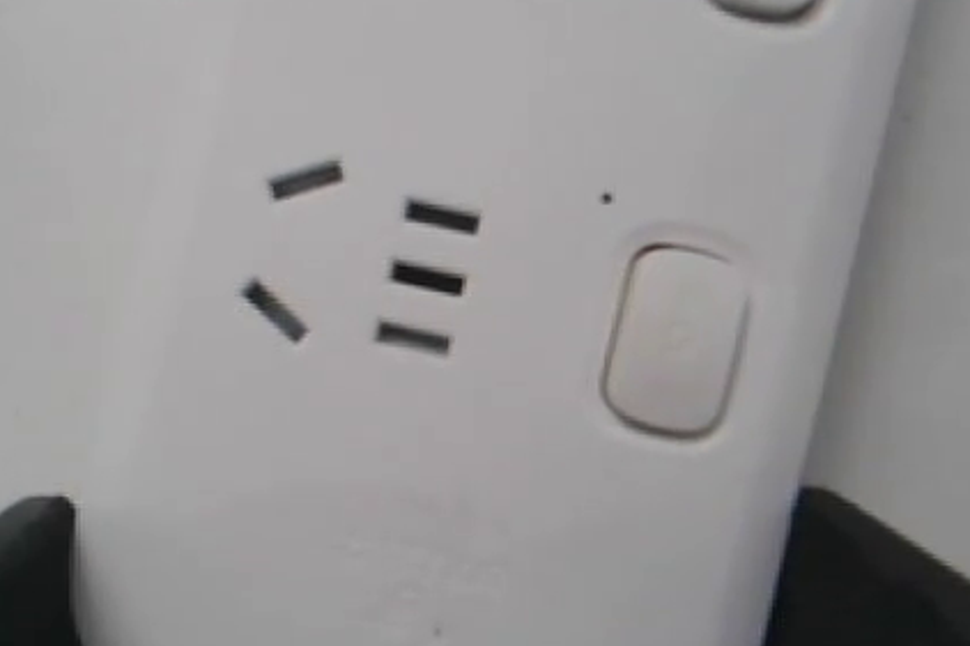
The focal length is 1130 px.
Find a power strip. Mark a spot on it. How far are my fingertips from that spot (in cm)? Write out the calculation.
Where the fingertips would meet: at (429, 621), depth ≈ 12.0 cm
Power strip: at (472, 368), depth ≈ 10.9 cm
Forward = object depth - fingertip depth = 10.9 - 12.0 = -1.1 cm
Right of the fingertips ≈ 0.4 cm
Down from the fingertips ≈ -2.7 cm
Total distance = √(forward² + right² + down²) = √((-1.1)² + 0.4² + (-2.7)²) = 2.9 cm
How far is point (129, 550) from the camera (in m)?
0.109
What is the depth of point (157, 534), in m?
0.109
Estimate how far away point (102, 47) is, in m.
0.148
